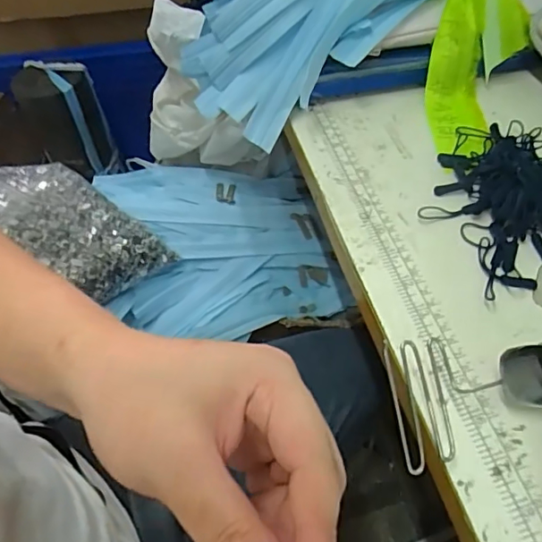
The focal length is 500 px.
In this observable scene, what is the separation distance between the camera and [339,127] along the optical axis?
47.0cm

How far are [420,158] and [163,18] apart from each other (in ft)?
1.262

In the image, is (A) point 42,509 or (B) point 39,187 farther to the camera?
(B) point 39,187

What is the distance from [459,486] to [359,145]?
292 millimetres

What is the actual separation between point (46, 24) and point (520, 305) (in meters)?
1.044

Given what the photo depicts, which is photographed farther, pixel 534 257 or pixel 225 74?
pixel 225 74

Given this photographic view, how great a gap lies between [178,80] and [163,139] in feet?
0.273

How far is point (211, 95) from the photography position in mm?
483

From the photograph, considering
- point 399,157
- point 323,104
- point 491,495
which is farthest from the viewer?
point 323,104

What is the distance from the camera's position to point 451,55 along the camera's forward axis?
466 mm

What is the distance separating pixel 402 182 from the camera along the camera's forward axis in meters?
0.423

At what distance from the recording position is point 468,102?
471mm

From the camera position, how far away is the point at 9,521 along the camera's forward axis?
0.260 metres

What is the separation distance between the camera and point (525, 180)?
37.1 cm

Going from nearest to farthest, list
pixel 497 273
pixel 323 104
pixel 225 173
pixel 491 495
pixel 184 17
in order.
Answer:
1. pixel 491 495
2. pixel 497 273
3. pixel 323 104
4. pixel 184 17
5. pixel 225 173

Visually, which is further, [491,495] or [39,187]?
[39,187]

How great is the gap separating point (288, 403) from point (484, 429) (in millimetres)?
167

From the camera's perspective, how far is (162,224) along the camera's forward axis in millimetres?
671

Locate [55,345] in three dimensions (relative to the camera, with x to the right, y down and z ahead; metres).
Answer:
(-0.097, 0.033, 0.237)

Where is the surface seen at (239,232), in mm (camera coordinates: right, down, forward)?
(-42, -54, 673)

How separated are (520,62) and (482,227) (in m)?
0.222

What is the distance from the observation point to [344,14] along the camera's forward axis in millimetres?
447

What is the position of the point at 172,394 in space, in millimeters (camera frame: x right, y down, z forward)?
(-38, 48, 204)
